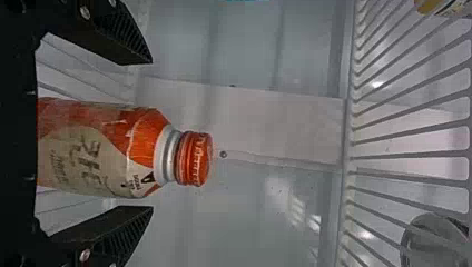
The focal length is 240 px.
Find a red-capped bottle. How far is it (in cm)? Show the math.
Position in the image: (114, 150)
Endpoints: (118, 196), (127, 106)
Span in pixels = sqrt((127 - 118)^2 + (196 - 106)^2) = 90 px
Physical span ≈ 6.0 cm
Distance = focal length * physical span / span in pixels = 240 * 6.0 / 90 = 16.0 cm
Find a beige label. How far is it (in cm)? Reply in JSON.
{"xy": [86, 168], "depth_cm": 14.9}
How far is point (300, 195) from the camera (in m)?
0.31
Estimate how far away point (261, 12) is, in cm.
34.0
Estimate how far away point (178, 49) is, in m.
0.34
